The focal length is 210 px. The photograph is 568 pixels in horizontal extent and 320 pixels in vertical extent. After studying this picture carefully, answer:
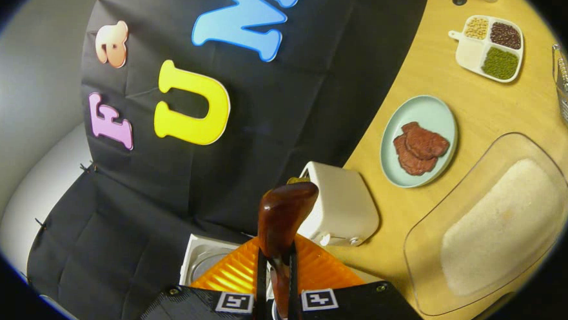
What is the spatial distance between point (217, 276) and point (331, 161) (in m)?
0.733

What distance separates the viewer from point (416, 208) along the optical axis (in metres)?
0.351

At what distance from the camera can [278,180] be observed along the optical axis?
0.856m

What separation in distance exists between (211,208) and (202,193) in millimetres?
113

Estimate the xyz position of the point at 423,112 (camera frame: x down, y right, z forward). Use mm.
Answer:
(-112, 311, 369)

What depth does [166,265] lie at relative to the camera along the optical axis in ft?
2.908

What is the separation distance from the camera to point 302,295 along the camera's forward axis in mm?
68

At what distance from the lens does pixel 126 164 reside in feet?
2.974

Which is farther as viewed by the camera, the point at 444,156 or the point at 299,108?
the point at 299,108

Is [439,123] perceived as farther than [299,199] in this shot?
Yes

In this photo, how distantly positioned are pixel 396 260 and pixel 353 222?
0.477ft

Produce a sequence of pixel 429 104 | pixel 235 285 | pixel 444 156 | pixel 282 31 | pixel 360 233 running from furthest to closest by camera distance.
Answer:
pixel 282 31
pixel 360 233
pixel 429 104
pixel 444 156
pixel 235 285

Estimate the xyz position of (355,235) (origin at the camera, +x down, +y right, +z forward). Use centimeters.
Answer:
(19.4, 16.2, 41.9)

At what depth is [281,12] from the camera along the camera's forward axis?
45.7 cm

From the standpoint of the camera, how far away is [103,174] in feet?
3.393

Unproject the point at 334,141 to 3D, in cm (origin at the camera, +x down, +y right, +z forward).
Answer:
(-7.3, 18.5, 72.7)

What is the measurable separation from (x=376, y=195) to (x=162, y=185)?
3.282 feet

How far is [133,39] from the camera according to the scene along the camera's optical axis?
0.509m

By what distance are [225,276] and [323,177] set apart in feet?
1.357

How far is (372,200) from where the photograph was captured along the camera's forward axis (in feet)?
1.638

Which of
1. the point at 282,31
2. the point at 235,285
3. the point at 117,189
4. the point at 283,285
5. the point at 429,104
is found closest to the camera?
the point at 235,285

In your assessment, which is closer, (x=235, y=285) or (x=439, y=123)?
(x=235, y=285)

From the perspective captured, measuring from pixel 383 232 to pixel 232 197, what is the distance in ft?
2.309
